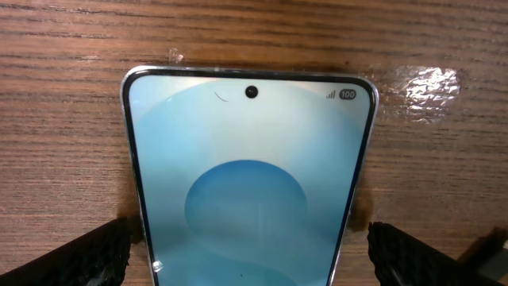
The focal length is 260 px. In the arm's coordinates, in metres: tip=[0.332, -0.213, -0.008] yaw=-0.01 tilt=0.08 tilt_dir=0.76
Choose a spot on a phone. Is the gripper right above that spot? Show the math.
Phone: pixel (249, 138)
Spot straight below the gripper: (251, 234)
Gap right in the picture ≈ 0.000 m
Gap up in the picture ≈ 0.039 m
Picture right, in the arm's axes = (cos(yaw), sin(yaw)) = (cos(-0.01), sin(-0.01)) = (1.000, -0.010)
Picture up, in the arm's axes = (-sin(yaw), cos(yaw)) = (0.010, 1.000)
Move = gap right × picture right + gap up × picture up = 0.000 × (1.000, -0.010) + 0.039 × (0.010, 1.000) = (0.000, 0.039) m
New position = tip + move = (0.332, -0.213) + (0.000, 0.039) = (0.332, -0.174) m
Length of the move = √(0.000² + 0.039²) = 0.039 m
Lined up (within 0.02 m)? 0.039 ≥ 0.02, so no
